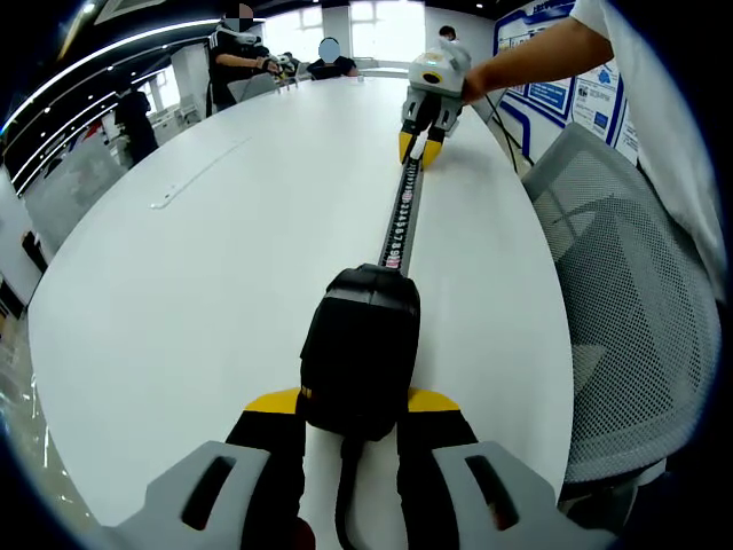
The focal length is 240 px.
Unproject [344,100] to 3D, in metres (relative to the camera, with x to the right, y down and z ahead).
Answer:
(-0.061, -0.629, 0.690)

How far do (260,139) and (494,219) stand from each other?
1.641ft

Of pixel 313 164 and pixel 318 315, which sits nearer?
pixel 318 315

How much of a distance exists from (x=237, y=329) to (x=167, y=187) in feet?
1.364

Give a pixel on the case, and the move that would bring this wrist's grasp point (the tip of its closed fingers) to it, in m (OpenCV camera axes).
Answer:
[361,347], offset (-0.004, -0.035, -0.035)

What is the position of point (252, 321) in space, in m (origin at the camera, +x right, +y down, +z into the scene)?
(-0.088, 0.035, 0.180)

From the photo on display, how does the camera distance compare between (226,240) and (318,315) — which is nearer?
(318,315)

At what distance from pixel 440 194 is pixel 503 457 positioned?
29.4 centimetres

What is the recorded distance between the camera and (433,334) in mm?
172

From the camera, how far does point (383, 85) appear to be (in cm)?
98.1

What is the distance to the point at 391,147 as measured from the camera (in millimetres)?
381

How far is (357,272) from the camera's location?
0.337 feet

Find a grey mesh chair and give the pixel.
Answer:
[624, 298]

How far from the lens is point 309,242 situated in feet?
0.765

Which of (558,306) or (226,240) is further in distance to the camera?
(226,240)

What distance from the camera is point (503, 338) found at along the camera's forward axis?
166 millimetres

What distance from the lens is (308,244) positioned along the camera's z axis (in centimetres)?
23.1

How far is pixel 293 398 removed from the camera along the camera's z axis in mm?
94

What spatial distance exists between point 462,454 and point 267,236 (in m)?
0.246
